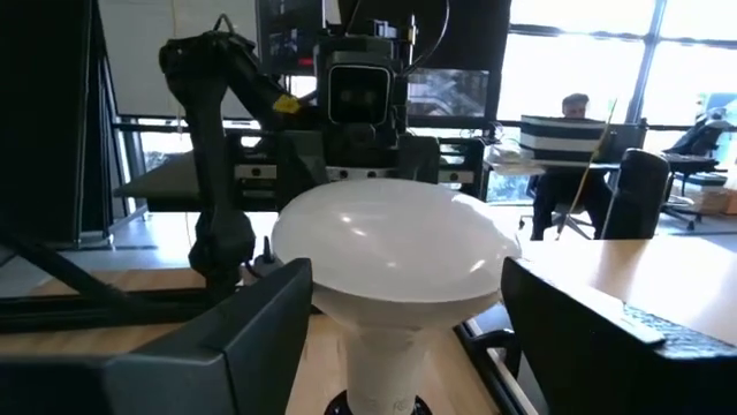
Estimate the real-world distance between the spot at (x=27, y=73) and the spot at (x=302, y=115). Measure in m.
2.927 m
Between the spot at (x=123, y=44) and the spot at (x=306, y=107), which is at greater depth?
The spot at (x=123, y=44)
I'm trying to figure out if the spot at (x=27, y=73) or the spot at (x=323, y=262) is closer to the camera. Which?
The spot at (x=323, y=262)
What distance is the spot at (x=390, y=299) from the camera at? Measure in m.
0.117 m
